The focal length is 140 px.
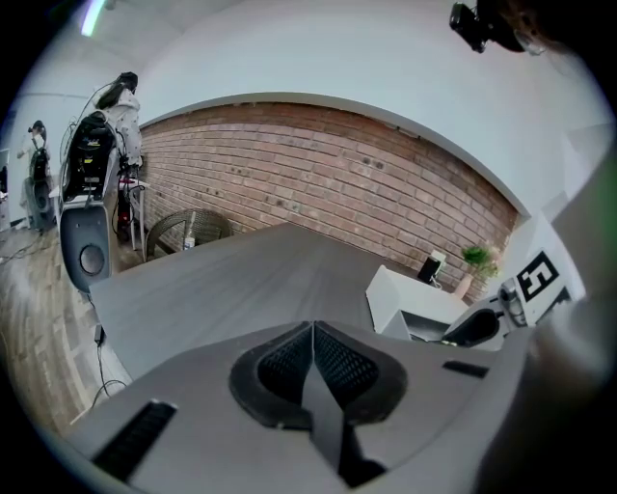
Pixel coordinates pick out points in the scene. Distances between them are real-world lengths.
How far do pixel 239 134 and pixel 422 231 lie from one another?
4.093ft

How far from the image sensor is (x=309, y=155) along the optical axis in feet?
2.31

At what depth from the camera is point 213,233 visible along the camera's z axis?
0.83 meters

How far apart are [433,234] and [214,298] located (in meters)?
0.94

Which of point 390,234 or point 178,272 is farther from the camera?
point 390,234

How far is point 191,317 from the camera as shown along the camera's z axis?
0.480 ft

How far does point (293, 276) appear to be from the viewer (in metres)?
0.32

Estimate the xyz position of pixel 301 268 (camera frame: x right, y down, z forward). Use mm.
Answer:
(-22, 53, 367)

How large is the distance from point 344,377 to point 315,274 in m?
0.29

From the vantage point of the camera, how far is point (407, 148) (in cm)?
57.3

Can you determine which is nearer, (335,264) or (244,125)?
(335,264)

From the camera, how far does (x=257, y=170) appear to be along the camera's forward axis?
30.99 inches

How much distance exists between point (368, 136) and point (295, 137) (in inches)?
15.44

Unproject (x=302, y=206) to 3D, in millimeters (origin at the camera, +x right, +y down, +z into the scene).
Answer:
(-43, -228, 784)

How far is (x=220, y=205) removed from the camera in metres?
0.91

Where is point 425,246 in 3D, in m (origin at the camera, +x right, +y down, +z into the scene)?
(0.632, -0.009, 0.673)

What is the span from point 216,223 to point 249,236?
56.1 centimetres

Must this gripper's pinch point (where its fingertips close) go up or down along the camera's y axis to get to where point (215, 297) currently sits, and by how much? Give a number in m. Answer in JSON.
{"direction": "down", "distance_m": 0.023}

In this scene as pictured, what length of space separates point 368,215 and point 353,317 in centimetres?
59.5

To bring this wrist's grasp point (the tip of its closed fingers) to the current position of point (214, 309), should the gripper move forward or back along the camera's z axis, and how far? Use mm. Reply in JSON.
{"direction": "forward", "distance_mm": 65}

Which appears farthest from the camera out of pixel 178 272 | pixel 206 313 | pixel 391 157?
pixel 391 157

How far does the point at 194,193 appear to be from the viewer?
94.8 cm

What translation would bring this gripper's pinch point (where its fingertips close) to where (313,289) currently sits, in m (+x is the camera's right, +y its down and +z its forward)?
(0.000, 0.035, 0.189)

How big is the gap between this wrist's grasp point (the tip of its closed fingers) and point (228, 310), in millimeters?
150

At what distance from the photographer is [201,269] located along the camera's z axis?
0.23m

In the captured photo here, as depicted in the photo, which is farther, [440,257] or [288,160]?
[288,160]

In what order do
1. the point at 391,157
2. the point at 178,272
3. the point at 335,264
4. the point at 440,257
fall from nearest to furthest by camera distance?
the point at 178,272, the point at 335,264, the point at 440,257, the point at 391,157
